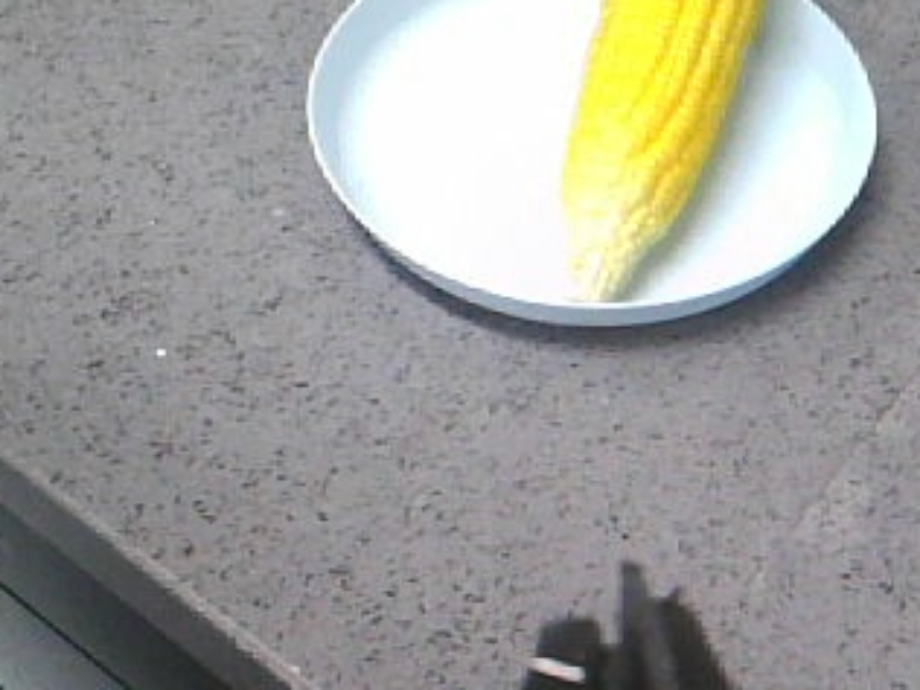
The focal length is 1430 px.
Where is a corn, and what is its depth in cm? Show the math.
Position in the image: (673, 48)
Opposite edges: (593, 43), (737, 90)
Size in the image = √((737 − 593)² + (90 − 43)²) = 151 px
Actual size ≈ 4.8 cm
Depth = focal length × actual size ÷ size in the image = 1430 × 4.8 ÷ 151 = 45.5 cm
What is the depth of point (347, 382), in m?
0.413
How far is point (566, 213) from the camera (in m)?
0.427
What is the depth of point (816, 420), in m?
0.412
